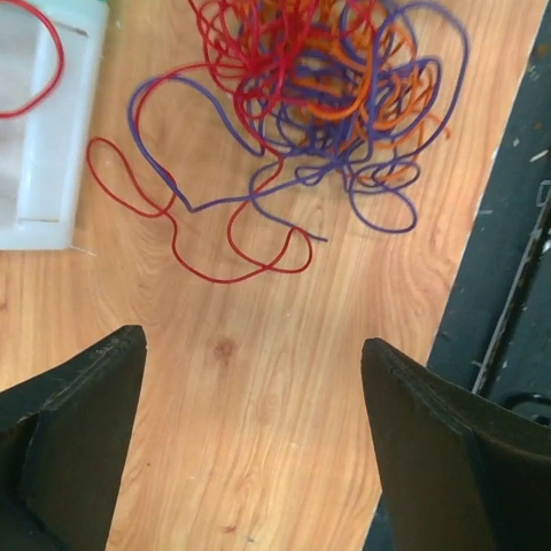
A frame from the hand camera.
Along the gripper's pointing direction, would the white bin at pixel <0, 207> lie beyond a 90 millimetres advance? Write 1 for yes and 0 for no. 1
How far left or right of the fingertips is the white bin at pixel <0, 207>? 141 millimetres left.
